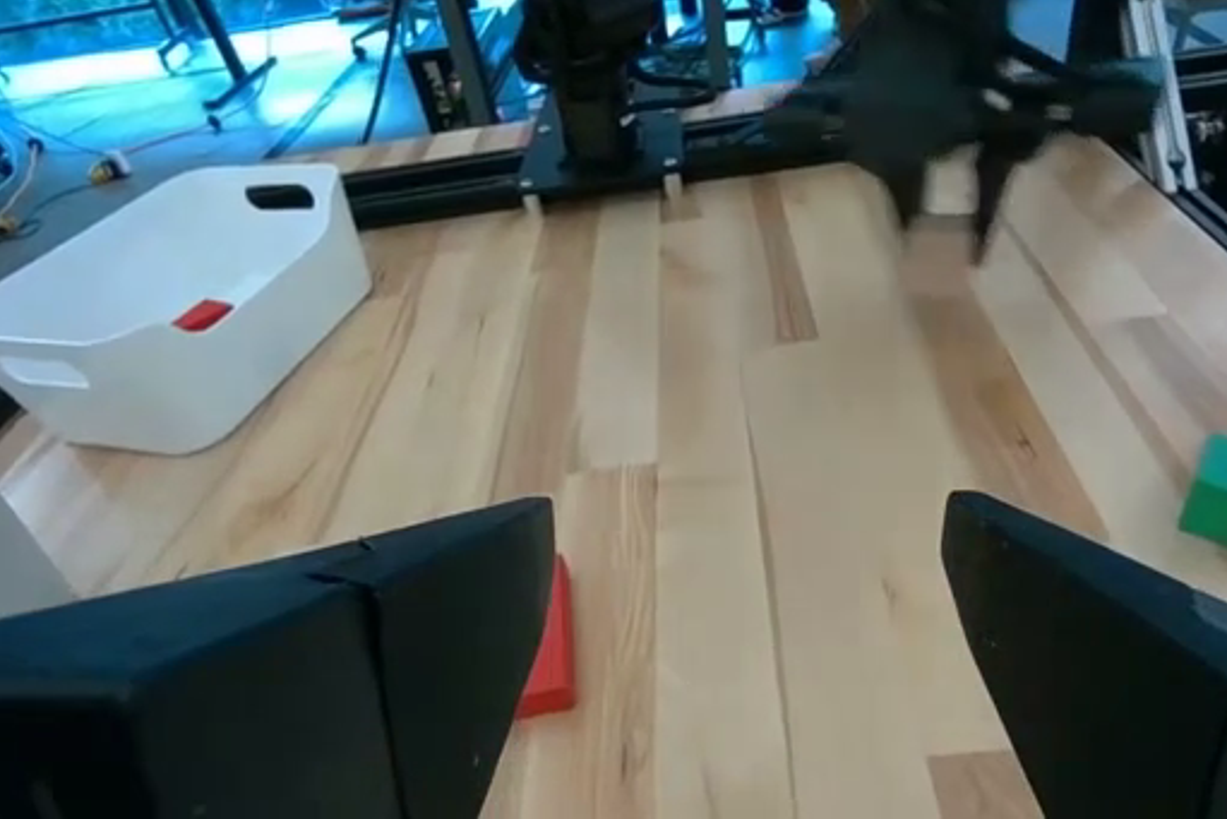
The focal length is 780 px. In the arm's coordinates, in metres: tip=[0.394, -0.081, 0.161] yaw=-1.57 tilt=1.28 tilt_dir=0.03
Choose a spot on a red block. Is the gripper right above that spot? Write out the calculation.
Red block: at (553, 676)
Going straight down, the gripper lands: below the picture
Error right in the picture ~ -0.072 m
Error up in the picture ~ 0.082 m
Picture right, in the arm's axes = (cos(yaw), sin(yaw)) = (cos(-1.57), sin(-1.57)) = (0.001, -1.000)
Picture up, in the arm's axes = (-sin(yaw), cos(yaw)) = (1.000, 0.001)
Move = error right * picture right + error up * picture up = -0.072 * (0.001, -1.000) + 0.082 * (1.000, 0.001) = (0.082, 0.072) m
Target = tip + move = (0.394, -0.081) + (0.082, 0.072) = (0.476, -0.009) m
Distance to move = sqrt(0.082**2 + 0.072**2) = 0.109 m
Lined up (within 0.02 m)? 0.109 >= 0.02, so no
